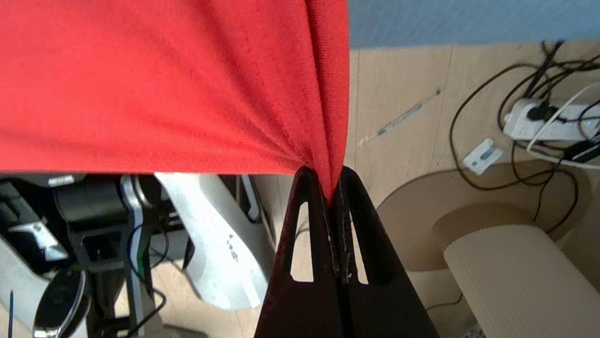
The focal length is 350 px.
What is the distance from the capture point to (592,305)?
2.394 feet

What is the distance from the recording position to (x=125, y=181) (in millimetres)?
618

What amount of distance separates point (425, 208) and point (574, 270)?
1.172ft

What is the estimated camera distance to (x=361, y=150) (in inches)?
33.57

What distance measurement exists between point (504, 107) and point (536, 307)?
440 mm

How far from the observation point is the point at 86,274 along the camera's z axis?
63.3 centimetres

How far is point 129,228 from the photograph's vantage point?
0.64m

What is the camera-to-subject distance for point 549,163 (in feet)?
2.94

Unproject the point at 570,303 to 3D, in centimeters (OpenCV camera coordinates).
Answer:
(56.8, 28.3, 73.2)

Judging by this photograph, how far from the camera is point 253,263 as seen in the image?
698 millimetres

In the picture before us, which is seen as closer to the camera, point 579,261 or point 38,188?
point 38,188

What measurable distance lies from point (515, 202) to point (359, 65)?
0.61 meters

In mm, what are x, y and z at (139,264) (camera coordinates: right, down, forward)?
(-301, 180, 645)

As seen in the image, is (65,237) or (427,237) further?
(427,237)

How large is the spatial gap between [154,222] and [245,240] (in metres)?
0.19

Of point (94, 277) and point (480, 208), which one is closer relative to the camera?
point (94, 277)

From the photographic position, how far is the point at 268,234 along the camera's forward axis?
0.73 m

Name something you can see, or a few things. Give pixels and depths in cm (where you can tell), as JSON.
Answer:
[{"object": "cardboard roll", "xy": [530, 284], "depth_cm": 77.4}, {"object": "garment", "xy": [137, 68]}]
